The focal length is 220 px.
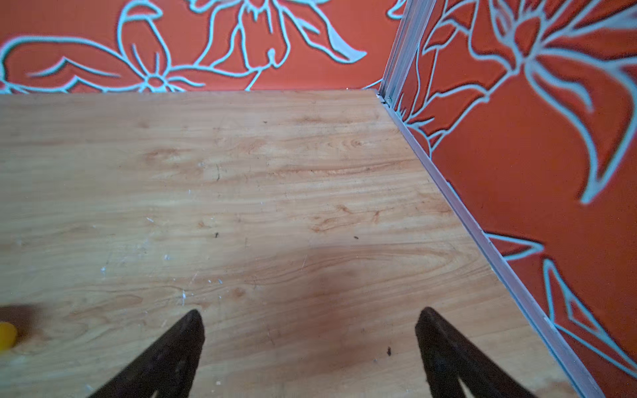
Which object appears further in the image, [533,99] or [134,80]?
[134,80]

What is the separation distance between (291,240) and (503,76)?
1.084 ft

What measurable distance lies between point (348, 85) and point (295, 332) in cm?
45.2

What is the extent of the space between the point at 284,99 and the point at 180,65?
19.0cm

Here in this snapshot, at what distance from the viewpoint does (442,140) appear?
1.275 feet

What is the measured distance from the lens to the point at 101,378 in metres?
0.160

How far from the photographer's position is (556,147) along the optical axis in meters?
0.240

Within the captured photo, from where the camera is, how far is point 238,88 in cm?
43.9

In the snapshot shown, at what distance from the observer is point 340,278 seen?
0.219m

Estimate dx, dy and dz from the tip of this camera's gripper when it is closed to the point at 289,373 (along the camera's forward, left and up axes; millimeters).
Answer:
(77, 16, -80)

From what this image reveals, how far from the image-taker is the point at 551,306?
256mm

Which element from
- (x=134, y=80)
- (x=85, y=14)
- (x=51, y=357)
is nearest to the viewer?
(x=51, y=357)

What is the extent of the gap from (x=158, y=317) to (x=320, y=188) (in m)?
0.201

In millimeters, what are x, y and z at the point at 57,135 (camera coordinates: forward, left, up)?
(300, 342, 71)

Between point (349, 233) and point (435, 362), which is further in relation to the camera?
point (349, 233)

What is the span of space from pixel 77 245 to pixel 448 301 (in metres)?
0.362

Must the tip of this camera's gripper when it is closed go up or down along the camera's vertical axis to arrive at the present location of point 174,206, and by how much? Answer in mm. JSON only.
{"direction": "up", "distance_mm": 35}

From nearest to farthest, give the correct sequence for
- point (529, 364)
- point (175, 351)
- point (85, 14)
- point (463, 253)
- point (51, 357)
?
point (175, 351)
point (51, 357)
point (529, 364)
point (463, 253)
point (85, 14)

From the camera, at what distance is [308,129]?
1.182ft

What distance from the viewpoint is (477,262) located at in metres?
0.243

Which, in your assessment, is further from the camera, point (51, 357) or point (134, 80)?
point (134, 80)

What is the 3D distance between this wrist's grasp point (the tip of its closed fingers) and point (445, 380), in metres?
0.052

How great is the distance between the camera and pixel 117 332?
177 millimetres

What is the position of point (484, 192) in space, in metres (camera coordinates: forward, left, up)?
(0.322, -0.251, -0.001)

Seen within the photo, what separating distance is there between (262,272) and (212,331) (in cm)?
5.8

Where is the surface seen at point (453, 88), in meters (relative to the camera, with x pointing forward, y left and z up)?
(0.360, -0.229, 0.157)

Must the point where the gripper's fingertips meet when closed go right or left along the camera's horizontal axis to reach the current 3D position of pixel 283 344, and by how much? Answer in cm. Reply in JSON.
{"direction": "left", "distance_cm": 2.2}
